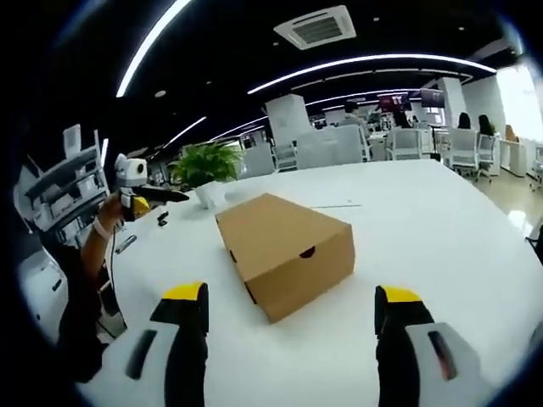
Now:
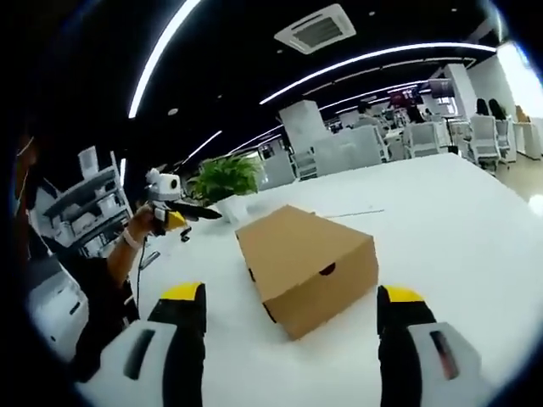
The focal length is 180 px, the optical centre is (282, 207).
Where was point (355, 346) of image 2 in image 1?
[333, 330]
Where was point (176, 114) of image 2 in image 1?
[162, 97]
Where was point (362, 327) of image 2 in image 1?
[341, 313]
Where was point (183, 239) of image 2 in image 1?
[160, 223]
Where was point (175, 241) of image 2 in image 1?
[151, 225]
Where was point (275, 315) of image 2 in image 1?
[255, 295]
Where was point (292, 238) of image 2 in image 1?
[272, 223]
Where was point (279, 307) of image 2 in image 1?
[259, 288]
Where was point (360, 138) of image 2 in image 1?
[343, 137]
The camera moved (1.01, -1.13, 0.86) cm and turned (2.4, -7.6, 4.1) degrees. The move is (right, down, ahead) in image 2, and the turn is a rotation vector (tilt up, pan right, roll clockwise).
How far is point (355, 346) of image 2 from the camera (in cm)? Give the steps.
Match in image 1: (333, 330)
Lens distortion: too large to triangulate
Depth ~ 15.6 cm
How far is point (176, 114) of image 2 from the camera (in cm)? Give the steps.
Match in image 1: (162, 97)
Lens distortion: too large to triangulate
Depth ~ 274.3 cm
